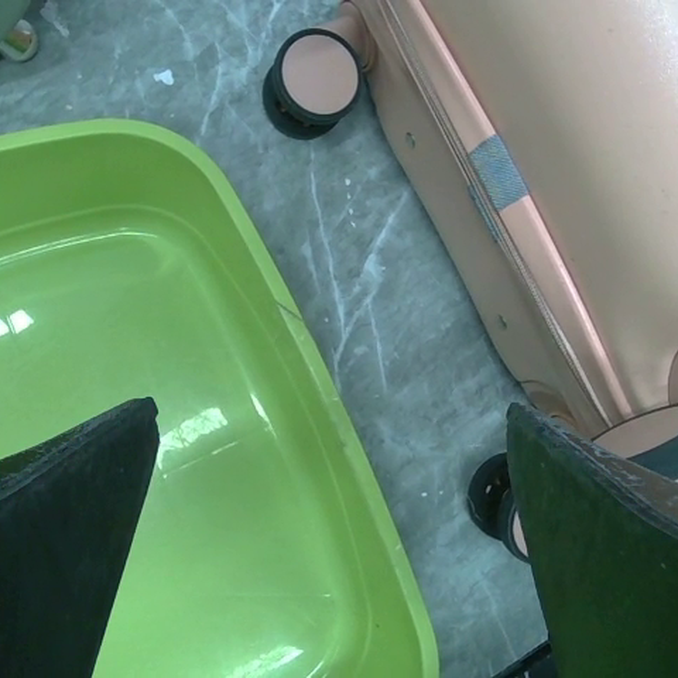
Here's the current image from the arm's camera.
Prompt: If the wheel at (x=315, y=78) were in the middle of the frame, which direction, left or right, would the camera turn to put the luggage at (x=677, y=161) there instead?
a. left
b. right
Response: b

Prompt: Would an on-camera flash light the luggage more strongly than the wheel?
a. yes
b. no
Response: a

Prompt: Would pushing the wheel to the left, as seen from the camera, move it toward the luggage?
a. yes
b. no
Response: b

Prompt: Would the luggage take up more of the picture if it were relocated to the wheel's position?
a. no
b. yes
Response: a

